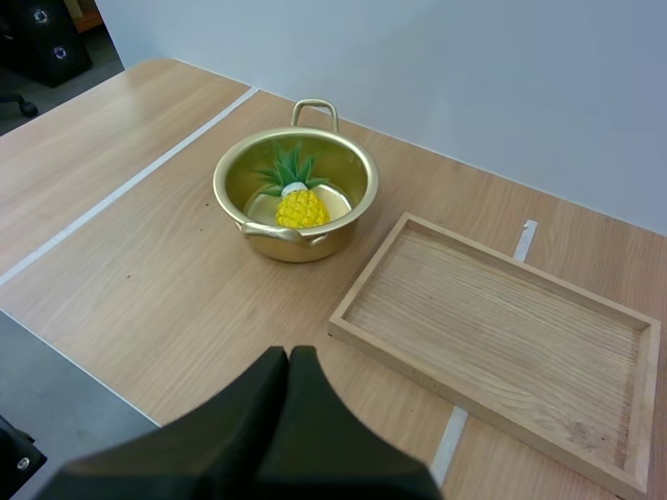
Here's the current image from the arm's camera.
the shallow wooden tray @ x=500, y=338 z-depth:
14.5 inches
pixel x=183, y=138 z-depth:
21.9 inches
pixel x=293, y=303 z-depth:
15.6 inches
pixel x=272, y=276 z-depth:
16.4 inches
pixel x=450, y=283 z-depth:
15.9 inches
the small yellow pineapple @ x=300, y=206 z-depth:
15.7 inches
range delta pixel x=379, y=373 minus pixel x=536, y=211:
-5.0 inches
